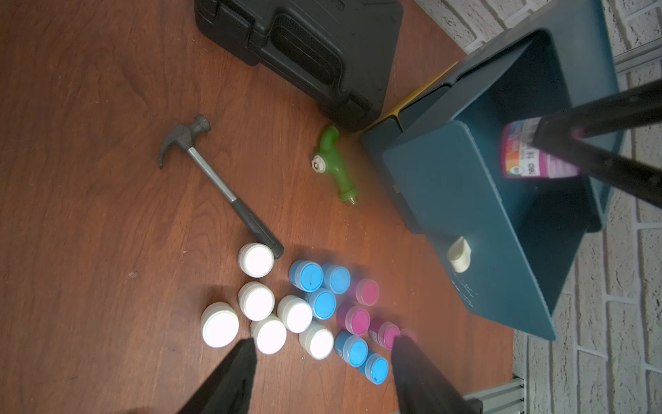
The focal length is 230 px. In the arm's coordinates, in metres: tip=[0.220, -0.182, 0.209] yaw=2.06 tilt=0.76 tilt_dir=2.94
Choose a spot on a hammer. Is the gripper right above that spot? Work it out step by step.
Hammer: pixel (221, 183)
Where the gripper would land: (235, 275)
Offset right in the picture: about -0.020 m
Offset up in the picture: about 0.097 m
Picture right, in the arm's axes = (cos(yaw), sin(yaw)) = (cos(2.06), sin(2.06)) = (-0.470, 0.883)
Picture up, in the arm's axes = (-sin(yaw), cos(yaw)) = (-0.883, -0.470)
Move = offset right * picture right + offset up * picture up = -0.020 * (-0.470, 0.883) + 0.097 * (-0.883, -0.470) = (-0.076, -0.063) m
Goal = tip + move = (0.220, -0.182) + (-0.076, -0.063) = (0.144, -0.245) m
Distance to move = sqrt((-0.076)^2 + (-0.063)^2) = 0.099 m
Lined up (within 0.02 m)? 0.099 >= 0.02, so no
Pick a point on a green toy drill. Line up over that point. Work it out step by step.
Green toy drill: pixel (336, 165)
Where the gripper would land: (235, 275)
Offset right in the picture: about 0.121 m
Offset up in the picture: about 0.132 m
Picture right, in the arm's axes = (cos(yaw), sin(yaw)) = (cos(2.06), sin(2.06)) = (-0.470, 0.883)
Picture up, in the arm's axes = (-sin(yaw), cos(yaw)) = (-0.883, -0.470)
Move = offset right * picture right + offset up * picture up = 0.121 * (-0.470, 0.883) + 0.132 * (-0.883, -0.470) = (-0.173, 0.045) m
Goal = tip + move = (0.220, -0.182) + (-0.173, 0.045) = (0.047, -0.137) m
Distance to move = sqrt((-0.173)^2 + 0.045^2) = 0.179 m
Lined up before moving (within 0.02 m)? 0.179 >= 0.02, so no
